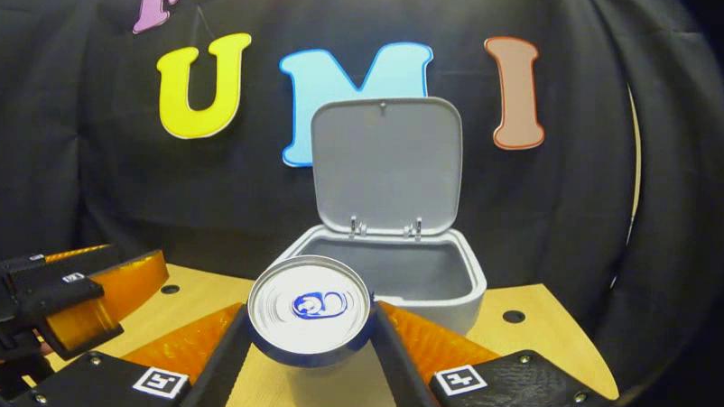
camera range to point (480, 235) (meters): 0.662
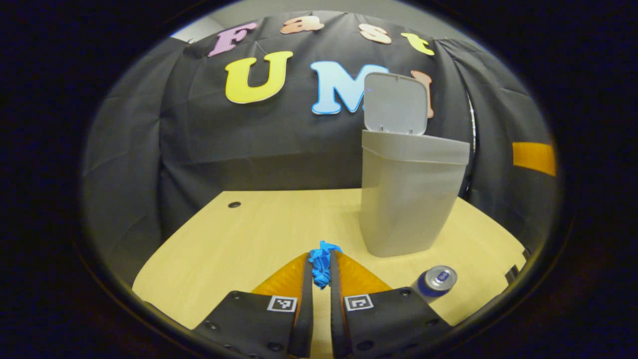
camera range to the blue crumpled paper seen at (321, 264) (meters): 0.112
